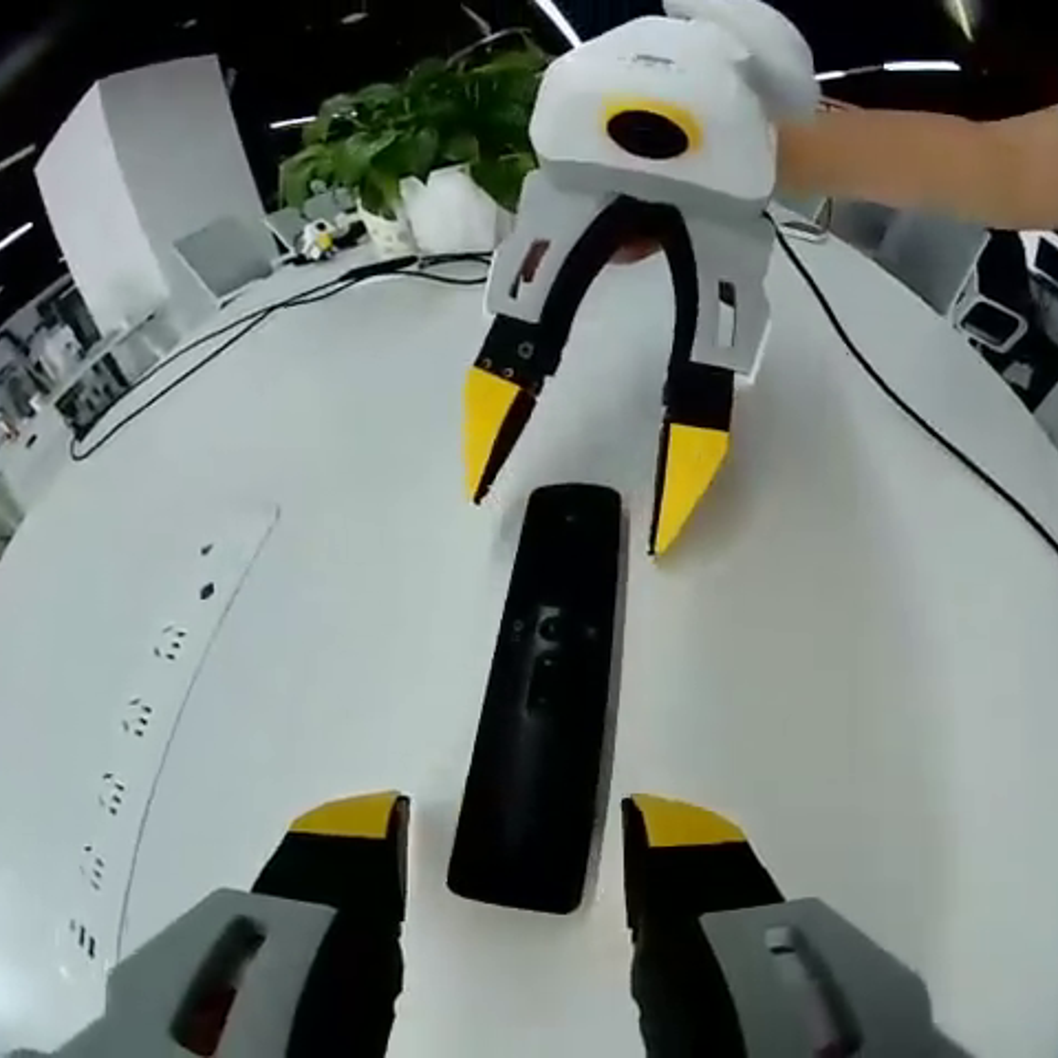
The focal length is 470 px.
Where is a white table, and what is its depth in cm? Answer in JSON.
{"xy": [893, 728], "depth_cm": 11.9}
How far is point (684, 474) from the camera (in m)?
0.156
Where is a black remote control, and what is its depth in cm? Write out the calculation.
Location: (543, 697)
Edge pixels: (487, 684), (613, 707)
Size in the image = sqrt((613 - 487)**2 + (707 - 684)**2) = 128 px
Actual size ~ 4.0 cm
Distance = focal length * actual size / size in the image = 470 * 4.0 / 128 = 14.7 cm
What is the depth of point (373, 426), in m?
0.268
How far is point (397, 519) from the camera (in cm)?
21.5
